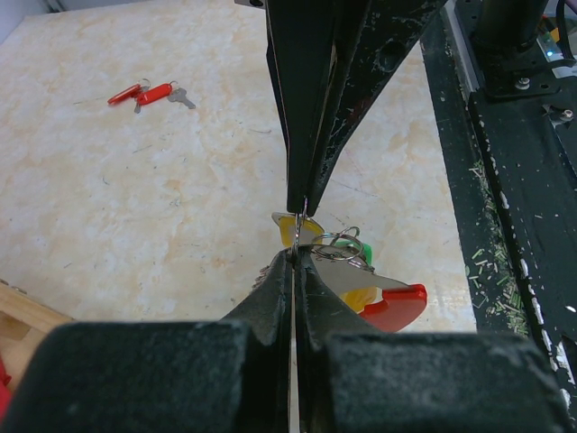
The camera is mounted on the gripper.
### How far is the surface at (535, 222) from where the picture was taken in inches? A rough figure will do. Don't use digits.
eleven inches

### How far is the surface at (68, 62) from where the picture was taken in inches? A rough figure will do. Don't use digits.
twenty-two inches

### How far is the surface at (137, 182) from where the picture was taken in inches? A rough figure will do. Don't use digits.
fifteen inches

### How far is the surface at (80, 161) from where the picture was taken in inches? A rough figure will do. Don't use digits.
sixteen inches

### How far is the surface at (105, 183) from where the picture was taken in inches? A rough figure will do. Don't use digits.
fifteen inches

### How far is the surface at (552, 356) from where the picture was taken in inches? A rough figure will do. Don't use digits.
nine inches

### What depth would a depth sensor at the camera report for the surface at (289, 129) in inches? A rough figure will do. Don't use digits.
five inches

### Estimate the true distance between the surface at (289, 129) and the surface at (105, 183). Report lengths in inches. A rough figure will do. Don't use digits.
thirteen inches

